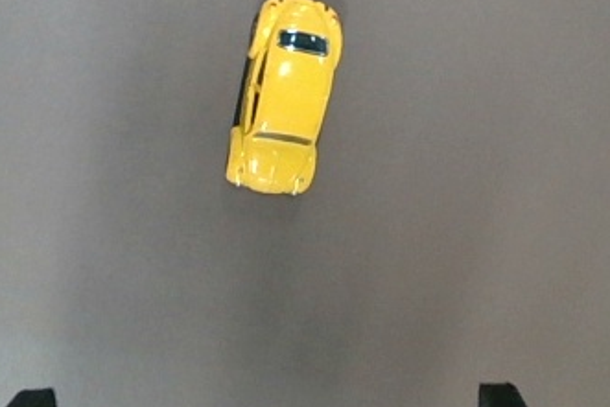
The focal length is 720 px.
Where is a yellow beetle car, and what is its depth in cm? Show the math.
Pixel: (297, 41)
Edge pixels: (241, 86), (326, 103)
Apparent span = √((326 − 241)² + (103 − 86)²) = 87 px
True span ≈ 4.6 cm
Depth = focal length × true span ÷ apparent span = 720 × 4.6 ÷ 87 = 38.1 cm
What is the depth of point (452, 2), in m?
0.40
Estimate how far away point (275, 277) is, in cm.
42.6
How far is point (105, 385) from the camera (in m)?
0.42
